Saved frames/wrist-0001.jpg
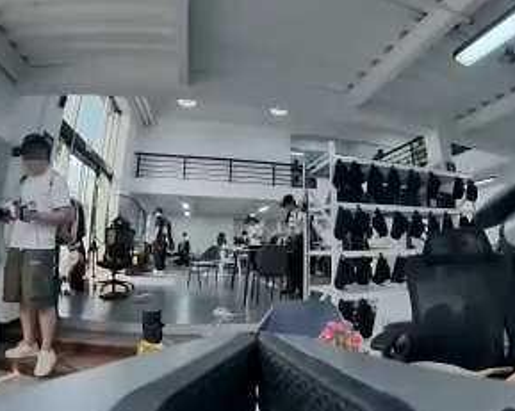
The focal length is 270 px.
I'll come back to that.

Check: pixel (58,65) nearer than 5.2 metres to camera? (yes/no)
Yes.
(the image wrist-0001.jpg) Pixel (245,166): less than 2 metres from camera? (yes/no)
No.
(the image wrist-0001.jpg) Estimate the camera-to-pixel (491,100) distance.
2.78 metres.
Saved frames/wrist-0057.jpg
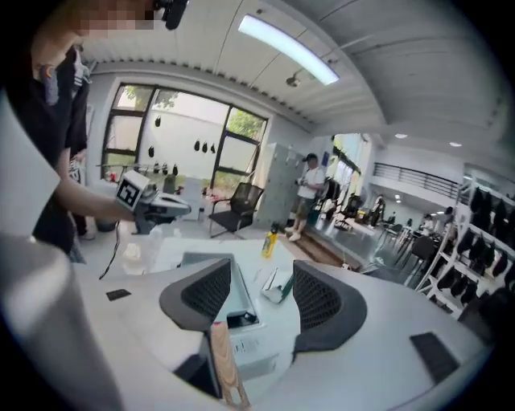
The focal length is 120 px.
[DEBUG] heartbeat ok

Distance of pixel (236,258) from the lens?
0.54 metres.
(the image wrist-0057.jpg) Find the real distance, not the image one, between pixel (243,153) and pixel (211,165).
0.81 metres.
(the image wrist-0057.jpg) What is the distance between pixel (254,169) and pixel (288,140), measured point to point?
1.12 metres.
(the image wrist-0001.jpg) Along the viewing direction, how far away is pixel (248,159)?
4.82 metres.
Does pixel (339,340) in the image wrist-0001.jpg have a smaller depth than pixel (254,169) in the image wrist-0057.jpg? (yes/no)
Yes.
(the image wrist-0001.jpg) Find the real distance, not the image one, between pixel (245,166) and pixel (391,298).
3.38 metres.
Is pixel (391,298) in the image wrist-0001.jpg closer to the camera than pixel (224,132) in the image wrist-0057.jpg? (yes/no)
Yes.
